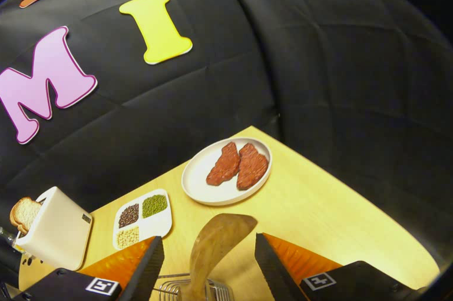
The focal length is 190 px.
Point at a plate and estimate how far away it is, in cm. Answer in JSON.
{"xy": [214, 196], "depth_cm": 36.6}
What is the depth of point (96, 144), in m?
0.527
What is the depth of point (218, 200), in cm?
33.7
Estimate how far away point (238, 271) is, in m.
0.225
